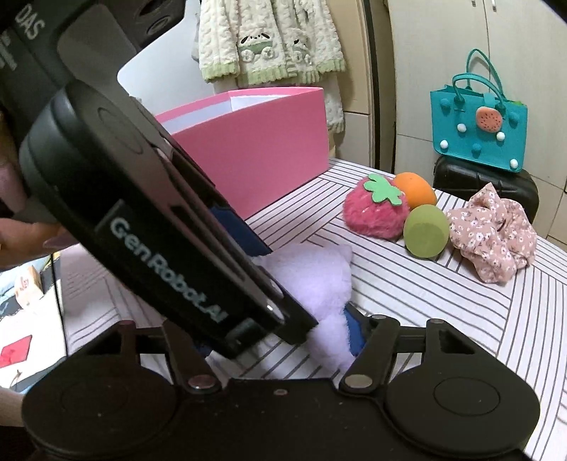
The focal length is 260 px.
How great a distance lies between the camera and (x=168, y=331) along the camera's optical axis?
0.281 feet

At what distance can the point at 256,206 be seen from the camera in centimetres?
27.5

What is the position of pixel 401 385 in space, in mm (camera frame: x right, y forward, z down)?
(29, 51, 32)

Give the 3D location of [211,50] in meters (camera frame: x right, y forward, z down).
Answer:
(-0.226, 0.678, -0.649)

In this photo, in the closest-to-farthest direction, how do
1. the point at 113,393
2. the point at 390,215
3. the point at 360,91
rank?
1. the point at 113,393
2. the point at 390,215
3. the point at 360,91

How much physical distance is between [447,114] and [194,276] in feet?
2.625

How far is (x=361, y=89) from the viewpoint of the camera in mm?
974

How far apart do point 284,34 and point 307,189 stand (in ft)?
2.753

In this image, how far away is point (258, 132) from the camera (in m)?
0.236

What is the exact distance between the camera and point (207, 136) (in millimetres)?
201

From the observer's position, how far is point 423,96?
2.340ft

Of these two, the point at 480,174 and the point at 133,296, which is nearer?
the point at 133,296

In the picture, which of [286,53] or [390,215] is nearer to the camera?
[390,215]

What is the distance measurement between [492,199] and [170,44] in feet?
5.072

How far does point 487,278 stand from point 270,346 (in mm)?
171

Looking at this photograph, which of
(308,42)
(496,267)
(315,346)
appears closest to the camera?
(315,346)

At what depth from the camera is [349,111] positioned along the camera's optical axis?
1.086m

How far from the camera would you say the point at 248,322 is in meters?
0.068

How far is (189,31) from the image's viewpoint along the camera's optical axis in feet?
3.382

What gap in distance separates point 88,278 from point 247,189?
201mm

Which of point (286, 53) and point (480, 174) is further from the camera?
point (286, 53)

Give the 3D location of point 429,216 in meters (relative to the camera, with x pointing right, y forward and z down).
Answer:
(0.118, 0.183, -0.023)

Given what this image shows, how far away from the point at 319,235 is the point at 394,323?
0.496 feet
